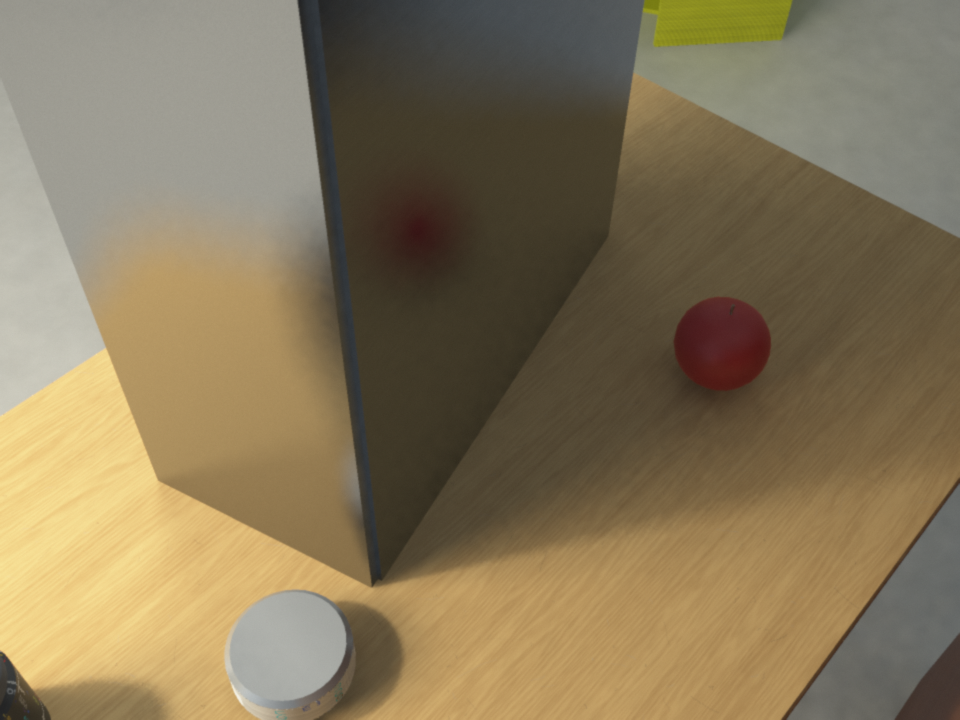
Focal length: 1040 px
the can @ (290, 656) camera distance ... 68.8 cm
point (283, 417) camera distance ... 64.2 cm
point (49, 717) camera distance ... 68.4 cm
